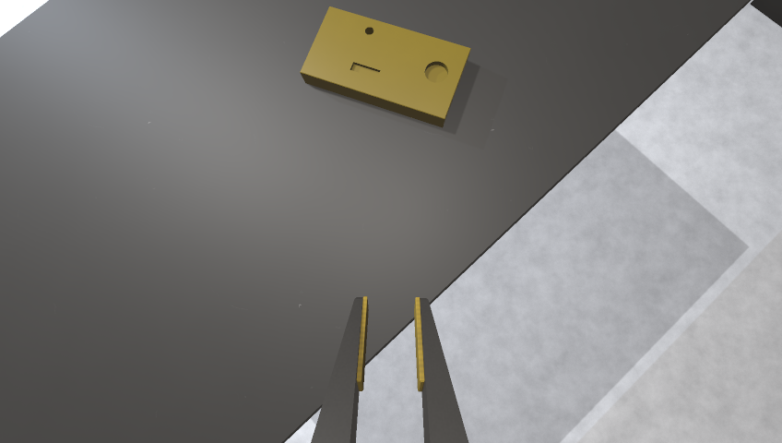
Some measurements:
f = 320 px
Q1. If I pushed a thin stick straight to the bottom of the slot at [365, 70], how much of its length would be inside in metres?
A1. 0.003

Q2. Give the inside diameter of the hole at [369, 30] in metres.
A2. 0.008

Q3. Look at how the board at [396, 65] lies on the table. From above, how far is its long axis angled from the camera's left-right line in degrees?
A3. 21

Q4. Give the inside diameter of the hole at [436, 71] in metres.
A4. 0.022

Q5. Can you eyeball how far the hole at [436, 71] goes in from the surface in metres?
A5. 0.005

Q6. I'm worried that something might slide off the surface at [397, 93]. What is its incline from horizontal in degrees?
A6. 0

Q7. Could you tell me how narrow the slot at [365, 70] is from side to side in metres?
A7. 0.009

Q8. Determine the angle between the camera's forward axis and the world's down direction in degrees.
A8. 10

